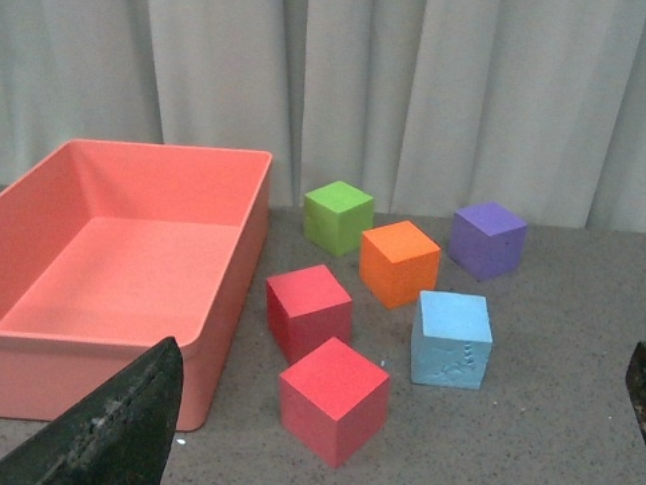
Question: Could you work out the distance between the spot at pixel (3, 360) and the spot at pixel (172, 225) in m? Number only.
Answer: 0.323

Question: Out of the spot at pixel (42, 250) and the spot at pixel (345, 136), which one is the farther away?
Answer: spot at pixel (345, 136)

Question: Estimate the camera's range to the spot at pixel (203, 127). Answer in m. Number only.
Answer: 0.691

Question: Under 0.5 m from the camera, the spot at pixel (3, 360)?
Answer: Yes.

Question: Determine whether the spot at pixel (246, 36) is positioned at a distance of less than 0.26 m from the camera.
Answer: No.

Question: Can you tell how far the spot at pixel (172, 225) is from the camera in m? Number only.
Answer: 0.681

